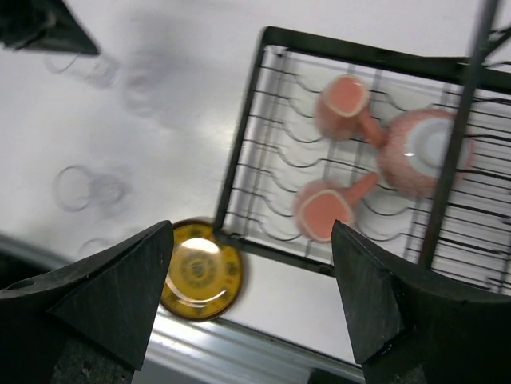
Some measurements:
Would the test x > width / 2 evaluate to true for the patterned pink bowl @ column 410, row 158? Yes.
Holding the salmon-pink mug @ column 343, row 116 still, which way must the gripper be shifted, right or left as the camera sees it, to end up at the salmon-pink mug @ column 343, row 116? Right.
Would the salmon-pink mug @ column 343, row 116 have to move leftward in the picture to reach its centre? Yes.
